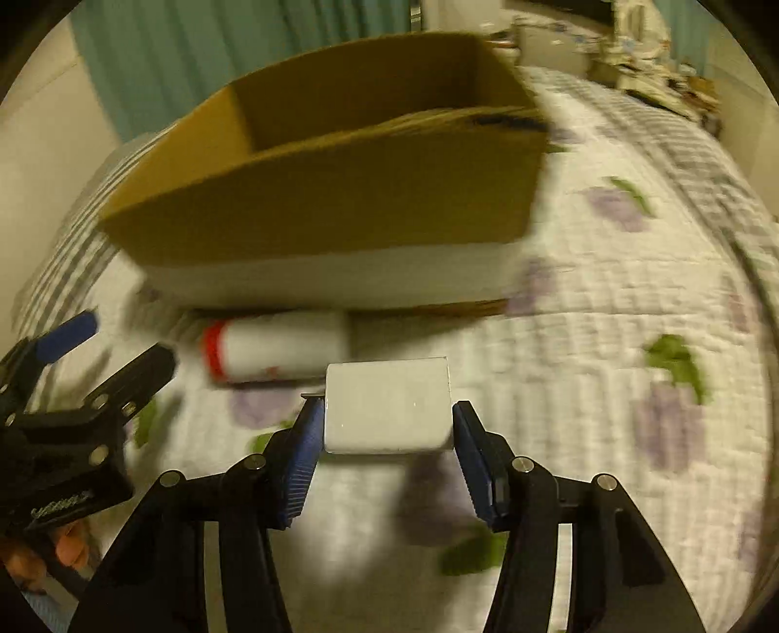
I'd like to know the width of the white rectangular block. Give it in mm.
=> about 48 mm
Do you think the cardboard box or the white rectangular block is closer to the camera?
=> the cardboard box
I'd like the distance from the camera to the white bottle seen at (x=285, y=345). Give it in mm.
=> about 138 mm
